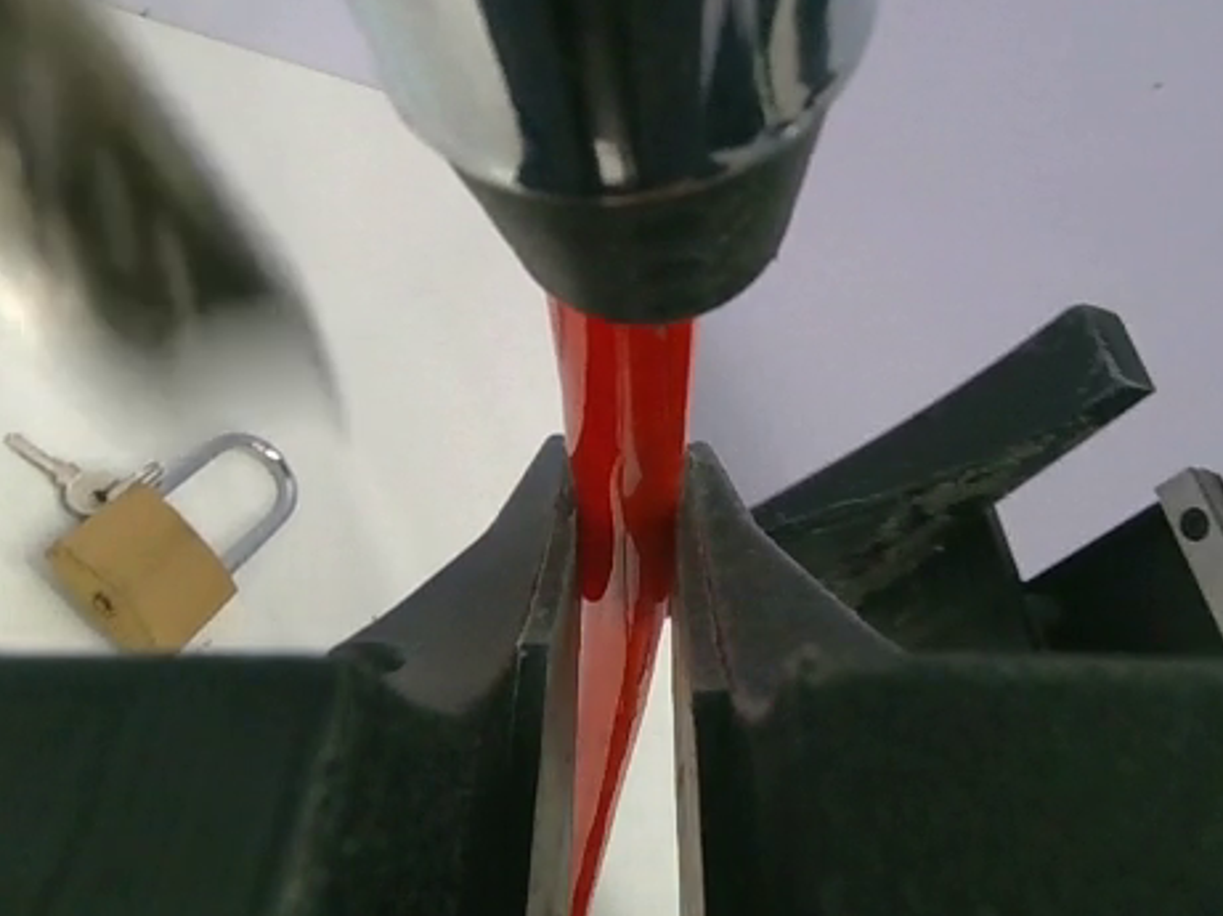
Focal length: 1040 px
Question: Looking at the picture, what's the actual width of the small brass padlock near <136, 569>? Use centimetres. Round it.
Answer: about 5 centimetres

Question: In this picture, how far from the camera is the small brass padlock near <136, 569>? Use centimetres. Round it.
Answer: about 36 centimetres

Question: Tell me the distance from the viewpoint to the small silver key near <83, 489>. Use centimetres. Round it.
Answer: about 38 centimetres

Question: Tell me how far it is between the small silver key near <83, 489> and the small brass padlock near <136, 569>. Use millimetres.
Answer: about 43 millimetres

